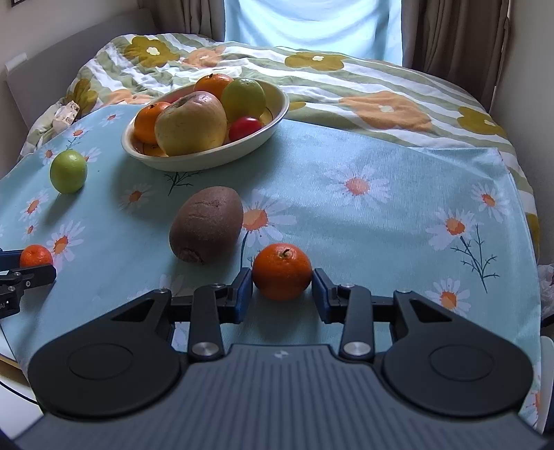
<question>Estimate how far from the lens the kiwi at (205, 224) is. [millimetres] Digits only.</question>
<answer>162</answer>
<question>what is distance of the spot at (456, 200) to the camera
[millimetres] Digits only.</question>
<answer>210</answer>
<question>From where this photo was taken, how far away is the spot at (223, 19) in millimetres? Digits only.</question>
<answer>1301</answer>
<question>The spot at (287, 122) is how far from the kiwi at (205, 224) in millimetres? Digits only.</question>
<answer>194</answer>
<question>For this image, determine the depth of the spot at (406, 57). [millimetres] Digits only.</question>
<answer>1081</answer>
<question>Compute the depth of the spot at (345, 291) in camera coordinates. [millimetres] Digits only.</question>
<answer>101</answer>
